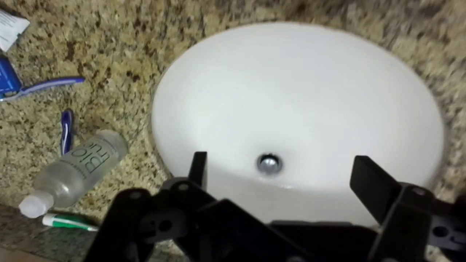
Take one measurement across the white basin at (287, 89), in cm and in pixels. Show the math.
True span ≈ 40.6 cm
Opposite edges: (151, 117), (444, 128)
Span in the image = √((444 − 151)² + (128 − 117)²) = 293 px
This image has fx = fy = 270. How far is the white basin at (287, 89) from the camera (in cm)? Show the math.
Distance = focal length × true span / span in the image = 270 × 40.6 / 293 = 37.4 cm
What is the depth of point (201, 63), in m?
0.363
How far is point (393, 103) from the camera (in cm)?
34.5
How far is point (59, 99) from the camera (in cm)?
42.8
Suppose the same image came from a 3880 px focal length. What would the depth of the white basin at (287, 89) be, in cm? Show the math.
Distance = focal length × true span / span in the image = 3880 × 40.6 / 293 = 537.6 cm
